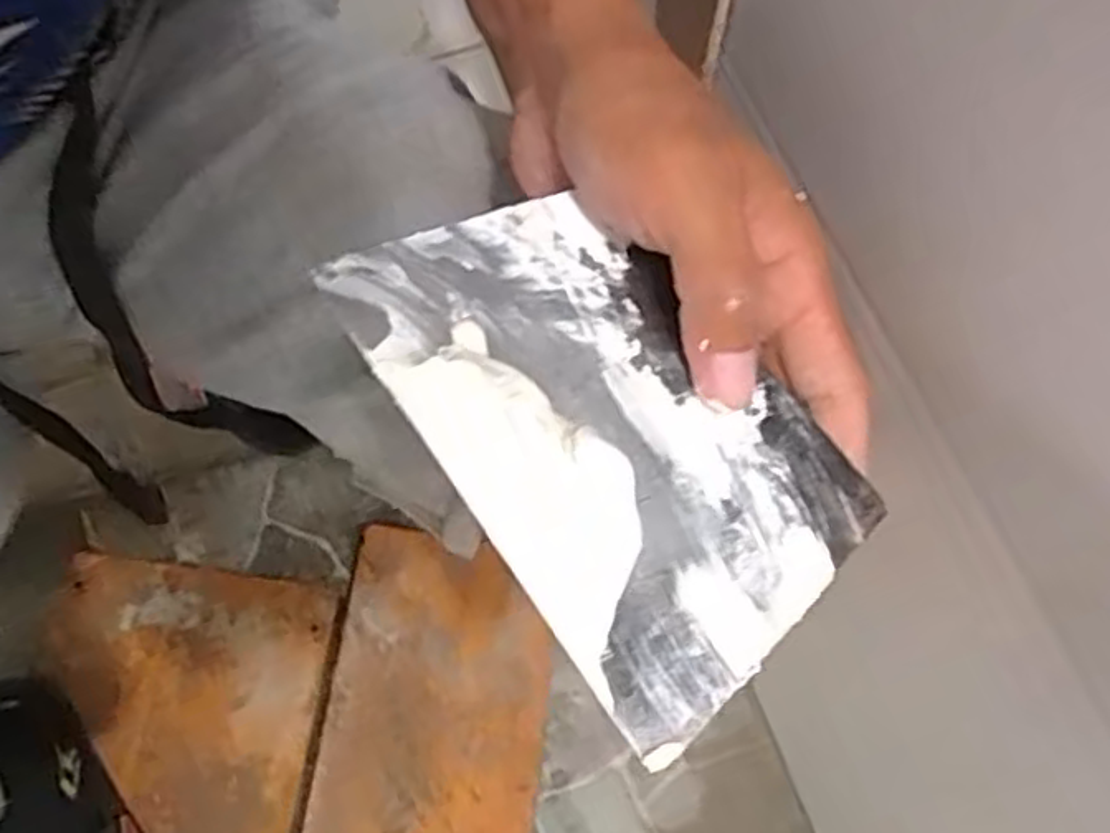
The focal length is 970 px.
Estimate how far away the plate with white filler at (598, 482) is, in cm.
24.1
